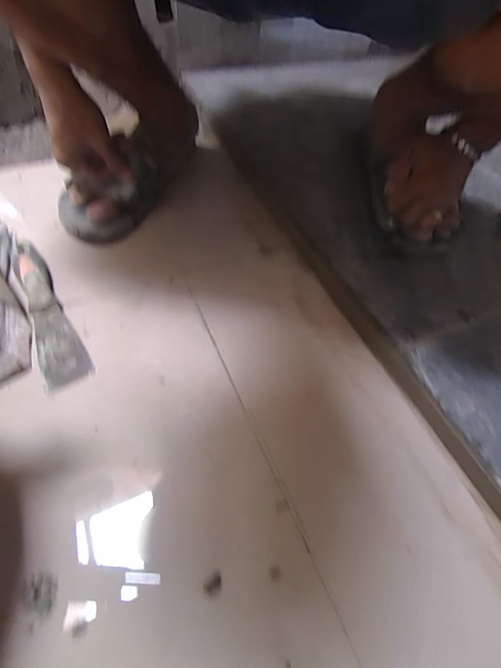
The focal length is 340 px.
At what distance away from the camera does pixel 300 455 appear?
318 mm

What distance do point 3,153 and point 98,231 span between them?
0.34m

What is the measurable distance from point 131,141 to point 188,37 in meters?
0.36

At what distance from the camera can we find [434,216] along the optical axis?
426 mm

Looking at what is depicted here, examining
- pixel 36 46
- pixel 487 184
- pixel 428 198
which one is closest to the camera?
pixel 36 46

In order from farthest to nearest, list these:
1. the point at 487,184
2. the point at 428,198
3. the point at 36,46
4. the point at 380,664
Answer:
1. the point at 487,184
2. the point at 428,198
3. the point at 36,46
4. the point at 380,664

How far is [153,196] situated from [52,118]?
0.15 meters

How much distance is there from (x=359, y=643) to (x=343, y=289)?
12.54 inches

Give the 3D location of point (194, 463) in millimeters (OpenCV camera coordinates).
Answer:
(-50, 115, 311)

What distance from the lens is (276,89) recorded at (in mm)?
680

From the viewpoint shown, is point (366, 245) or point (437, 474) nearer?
point (437, 474)

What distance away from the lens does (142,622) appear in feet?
0.82

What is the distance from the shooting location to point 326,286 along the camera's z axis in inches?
16.66

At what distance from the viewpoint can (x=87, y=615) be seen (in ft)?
0.81

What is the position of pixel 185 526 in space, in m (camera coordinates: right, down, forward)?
(-0.053, 0.155, 0.284)

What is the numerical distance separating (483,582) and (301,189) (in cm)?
49.9

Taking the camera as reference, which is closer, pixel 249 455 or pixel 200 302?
pixel 249 455

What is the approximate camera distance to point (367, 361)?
0.38 m

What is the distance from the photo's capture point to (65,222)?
43.7 centimetres

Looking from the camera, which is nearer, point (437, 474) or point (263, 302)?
point (437, 474)

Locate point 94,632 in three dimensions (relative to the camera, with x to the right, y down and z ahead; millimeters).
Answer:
(-108, 206, 244)

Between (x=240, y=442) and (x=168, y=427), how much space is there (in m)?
0.07

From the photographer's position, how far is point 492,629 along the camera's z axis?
0.884ft
